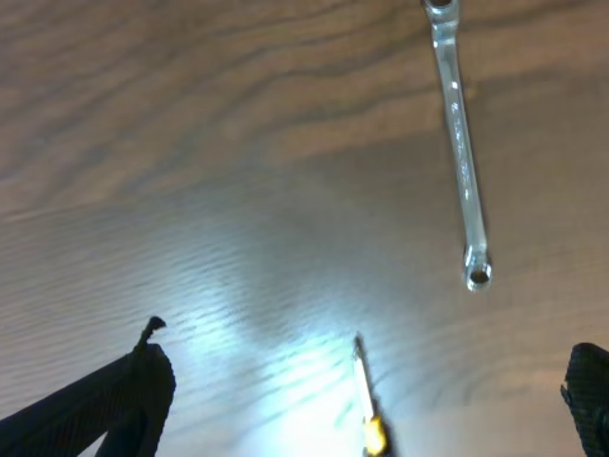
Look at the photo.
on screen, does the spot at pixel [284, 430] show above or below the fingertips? Below.
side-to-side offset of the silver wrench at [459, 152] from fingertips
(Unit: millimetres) Right: 50 mm.
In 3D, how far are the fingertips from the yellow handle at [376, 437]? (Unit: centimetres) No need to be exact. 20 cm.
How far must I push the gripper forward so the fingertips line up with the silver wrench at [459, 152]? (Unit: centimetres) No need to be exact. 15 cm.
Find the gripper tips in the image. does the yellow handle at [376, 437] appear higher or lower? Lower.
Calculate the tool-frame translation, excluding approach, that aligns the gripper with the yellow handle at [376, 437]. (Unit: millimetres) Right: 6 mm / down: 162 mm.
